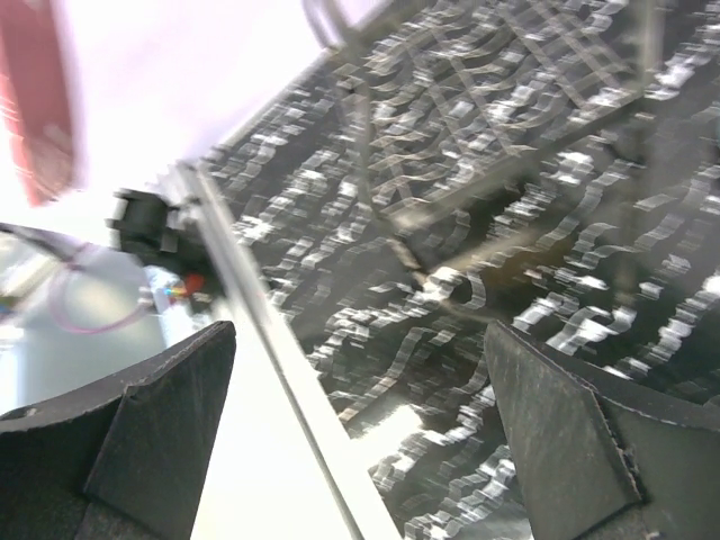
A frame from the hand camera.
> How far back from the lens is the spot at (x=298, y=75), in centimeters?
83.1 cm
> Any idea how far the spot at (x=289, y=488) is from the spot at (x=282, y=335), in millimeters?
179 mm
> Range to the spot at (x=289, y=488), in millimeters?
462 mm
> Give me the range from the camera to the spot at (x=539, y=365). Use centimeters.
10.4 cm
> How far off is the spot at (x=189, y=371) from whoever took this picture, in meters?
0.110 m
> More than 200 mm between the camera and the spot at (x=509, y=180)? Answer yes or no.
Yes
